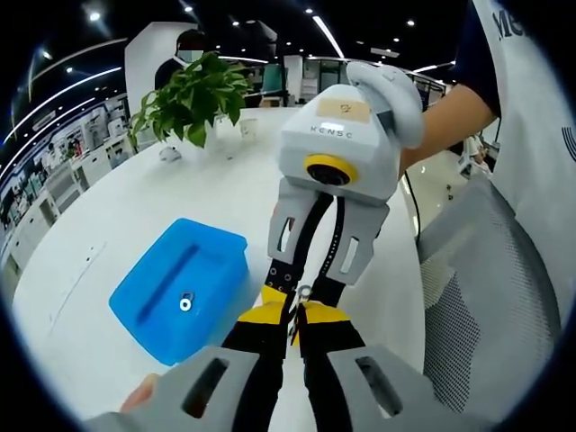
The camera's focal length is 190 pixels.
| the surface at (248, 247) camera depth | 27.6 centimetres. |
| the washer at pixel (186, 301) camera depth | 19.0 centimetres. |
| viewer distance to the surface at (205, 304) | 15.7 centimetres. |
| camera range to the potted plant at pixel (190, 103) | 33.4 centimetres. |
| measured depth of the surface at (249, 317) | 8.7 centimetres. |
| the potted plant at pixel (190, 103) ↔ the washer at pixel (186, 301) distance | 40.7 centimetres. |
